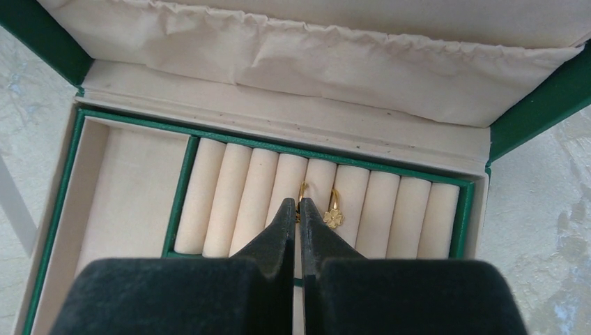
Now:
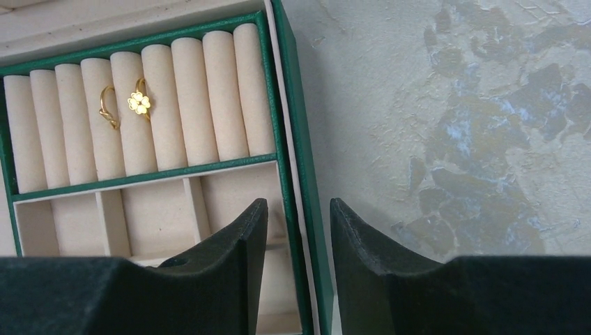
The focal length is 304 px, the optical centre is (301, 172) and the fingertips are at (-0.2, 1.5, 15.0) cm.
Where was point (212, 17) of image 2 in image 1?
[426, 169]
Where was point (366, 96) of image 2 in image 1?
[491, 251]
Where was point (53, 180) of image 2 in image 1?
[212, 249]
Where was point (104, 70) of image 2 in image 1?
[302, 169]
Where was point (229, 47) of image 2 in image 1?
[428, 196]
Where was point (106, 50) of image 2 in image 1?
[315, 155]
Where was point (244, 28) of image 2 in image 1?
[452, 188]
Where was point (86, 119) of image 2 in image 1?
[266, 205]
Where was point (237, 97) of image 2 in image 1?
[421, 243]
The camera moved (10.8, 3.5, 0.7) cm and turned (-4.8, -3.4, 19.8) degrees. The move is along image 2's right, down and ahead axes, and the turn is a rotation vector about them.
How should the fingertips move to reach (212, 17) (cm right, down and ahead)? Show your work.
Same point in image 1: (426, 169)
Lens distortion: small
Without the rotation = (426, 169) rotated by (4.8, 3.4, -19.8) degrees = (435, 97)
Parallax in x = 435 - 212 = 223 px
Pixels from centre = 435 - 301 = 134 px
Depth = (focal length · move right - pixels from centre · move ahead) / parallax = (304 · 10.8 - 134 · 0.7) / 223 = (3283.2 - 93.8) / 223 = 3189.4 / 223 = 14.3 cm
Right of the camera = (x - centre x) · depth / focal length = (212 - 301) · 14.3 / 304 = -4.2 cm
Down from the camera = (y - centre y) · depth / focal length = (17 - 172) · 14.3 / 304 = -7.3 cm
Offset = (right, down, depth) - fingertips = (-4.2, -7.3, 14.3) - (-0.2, 1.5, 15.0) = (-4.0, -8.8, -0.7) cm
Between the fingers? no
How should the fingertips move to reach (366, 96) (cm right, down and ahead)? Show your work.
Same point in image 1: (491, 251)
Lens distortion: small
Without the rotation = (491, 251) rotated by (4.8, 3.4, -19.8) degrees = (527, 154)
Parallax in x = 527 - 366 = 161 px
Pixels from centre = 527 - 301 = 226 px
Depth = (focal length · move right - pixels from centre · move ahead) / parallax = (304 · 10.8 - 226 · 0.7) / 161 = (3283.2 - 158.2) / 161 = 3125 / 161 = 19.4 cm
Right of the camera = (x - centre x) · depth / focal length = (366 - 301) · 19.4 / 304 = 4.1 cm
Down from the camera = (y - centre y) · depth / focal length = (96 - 172) · 19.4 / 304 = -4.8 cm
Offset = (right, down, depth) - fingertips = (4.1, -4.8, 19.4) - (-0.2, 1.5, 15.0) = (4.3, -6.3, 4.4) cm
Between the fingers? no
